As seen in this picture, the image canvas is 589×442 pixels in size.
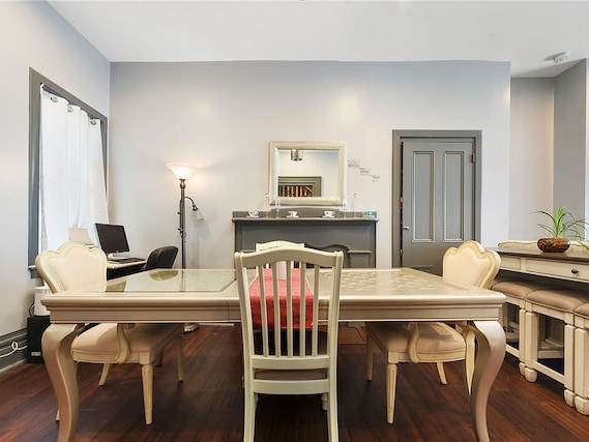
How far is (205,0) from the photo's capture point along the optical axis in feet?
8.40

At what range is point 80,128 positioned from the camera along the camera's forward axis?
2979mm

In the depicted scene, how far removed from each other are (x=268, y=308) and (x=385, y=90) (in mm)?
3302

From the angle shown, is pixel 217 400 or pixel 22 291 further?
pixel 22 291

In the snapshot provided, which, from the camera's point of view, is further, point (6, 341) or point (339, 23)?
point (339, 23)

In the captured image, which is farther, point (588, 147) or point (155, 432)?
point (588, 147)

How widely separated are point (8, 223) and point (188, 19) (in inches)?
92.5

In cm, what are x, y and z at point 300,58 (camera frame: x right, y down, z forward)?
(7, -194, 348)

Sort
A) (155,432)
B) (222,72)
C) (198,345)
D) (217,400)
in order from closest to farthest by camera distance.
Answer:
1. (155,432)
2. (217,400)
3. (198,345)
4. (222,72)

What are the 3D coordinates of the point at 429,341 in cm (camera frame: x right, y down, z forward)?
(70, 63, 155)

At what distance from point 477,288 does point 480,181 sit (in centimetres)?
265

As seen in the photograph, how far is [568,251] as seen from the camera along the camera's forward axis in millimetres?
2056

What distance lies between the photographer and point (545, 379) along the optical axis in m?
2.07

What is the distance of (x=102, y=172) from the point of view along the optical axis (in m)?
3.29

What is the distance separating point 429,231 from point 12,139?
13.6 ft

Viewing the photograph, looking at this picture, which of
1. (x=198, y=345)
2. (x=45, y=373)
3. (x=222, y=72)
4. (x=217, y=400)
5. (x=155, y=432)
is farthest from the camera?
(x=222, y=72)

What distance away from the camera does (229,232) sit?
3.53 meters

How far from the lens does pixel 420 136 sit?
11.8ft

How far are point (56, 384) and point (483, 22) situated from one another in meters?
4.27

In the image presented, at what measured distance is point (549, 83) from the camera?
4002 mm

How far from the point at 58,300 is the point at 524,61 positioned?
16.5ft

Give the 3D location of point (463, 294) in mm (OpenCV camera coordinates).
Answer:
(762, 333, 1336)

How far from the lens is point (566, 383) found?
1774mm
